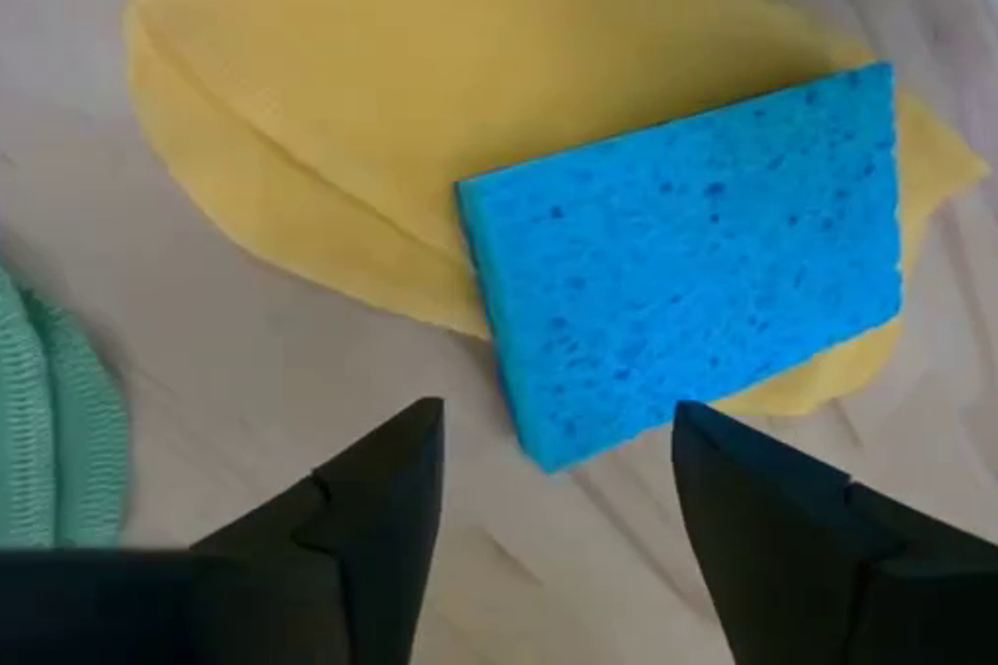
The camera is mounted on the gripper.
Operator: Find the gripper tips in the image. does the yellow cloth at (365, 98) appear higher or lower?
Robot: Higher
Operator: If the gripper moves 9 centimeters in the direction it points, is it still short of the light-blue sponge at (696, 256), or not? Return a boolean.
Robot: False
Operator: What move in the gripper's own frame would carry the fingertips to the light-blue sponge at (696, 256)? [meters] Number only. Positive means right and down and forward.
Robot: [+0.031, -0.020, +0.037]
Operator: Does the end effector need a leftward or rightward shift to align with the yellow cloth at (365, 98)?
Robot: left
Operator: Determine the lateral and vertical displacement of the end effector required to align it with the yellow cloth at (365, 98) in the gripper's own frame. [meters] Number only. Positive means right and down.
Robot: [-0.037, -0.053]
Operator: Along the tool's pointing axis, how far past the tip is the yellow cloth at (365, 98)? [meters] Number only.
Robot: 0.032
